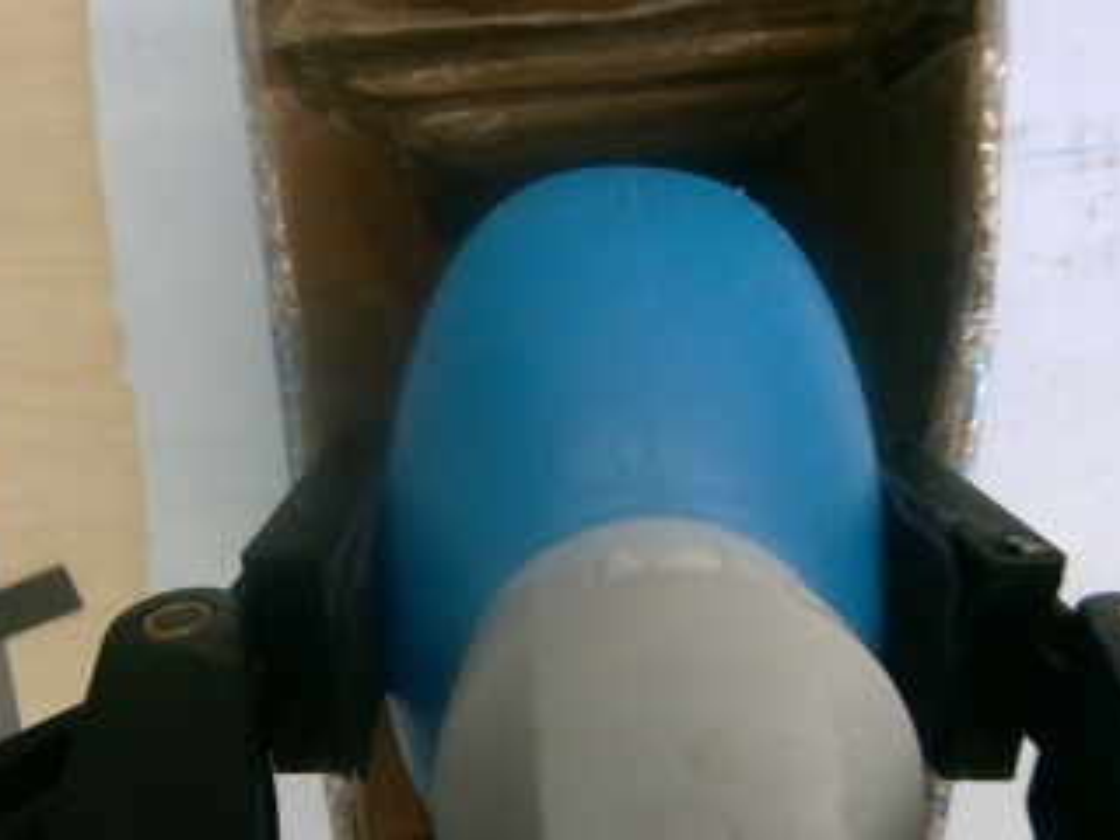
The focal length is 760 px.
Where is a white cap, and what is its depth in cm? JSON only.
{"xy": [677, 708], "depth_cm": 5.1}
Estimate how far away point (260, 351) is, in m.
0.290
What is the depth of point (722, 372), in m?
0.080
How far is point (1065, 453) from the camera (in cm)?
27.5
